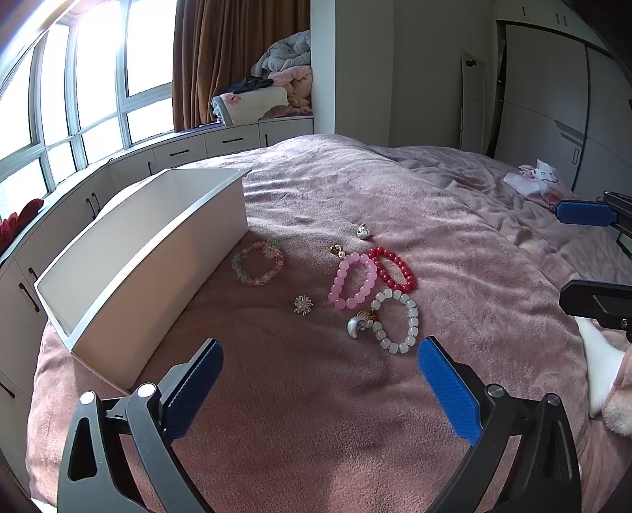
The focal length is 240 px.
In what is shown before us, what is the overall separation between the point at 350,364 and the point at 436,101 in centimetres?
197.9

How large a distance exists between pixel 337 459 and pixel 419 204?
0.363 m

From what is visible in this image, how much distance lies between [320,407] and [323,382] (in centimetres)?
2.3

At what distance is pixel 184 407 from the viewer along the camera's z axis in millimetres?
67

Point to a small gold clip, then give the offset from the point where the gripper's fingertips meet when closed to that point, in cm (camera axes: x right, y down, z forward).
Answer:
(336, 249), offset (2.4, -6.6, 19.2)

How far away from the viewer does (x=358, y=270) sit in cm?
29.8

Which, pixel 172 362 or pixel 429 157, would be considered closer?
pixel 172 362

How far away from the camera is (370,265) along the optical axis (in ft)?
0.968

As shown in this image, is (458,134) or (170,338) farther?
(458,134)

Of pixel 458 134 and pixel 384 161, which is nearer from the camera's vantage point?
pixel 384 161

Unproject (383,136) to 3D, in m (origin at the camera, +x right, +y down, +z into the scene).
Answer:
(0.414, -0.866, 1.331)

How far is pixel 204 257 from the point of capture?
26.5 centimetres

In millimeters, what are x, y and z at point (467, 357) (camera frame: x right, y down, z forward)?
(147, 85, 198)

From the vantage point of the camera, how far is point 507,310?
22.1cm

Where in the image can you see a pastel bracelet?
(258,264)

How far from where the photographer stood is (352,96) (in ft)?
3.604

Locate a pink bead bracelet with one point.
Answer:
(352, 280)

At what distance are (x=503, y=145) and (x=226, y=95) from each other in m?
2.418

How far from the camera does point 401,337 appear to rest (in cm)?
23.2

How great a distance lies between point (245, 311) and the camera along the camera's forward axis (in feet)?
0.817

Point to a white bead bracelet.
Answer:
(396, 325)

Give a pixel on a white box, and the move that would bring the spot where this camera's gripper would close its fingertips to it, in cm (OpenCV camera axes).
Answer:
(149,253), offset (-14.6, -5.1, 4.3)

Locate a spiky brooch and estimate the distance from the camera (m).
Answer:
(303, 304), 0.256 m
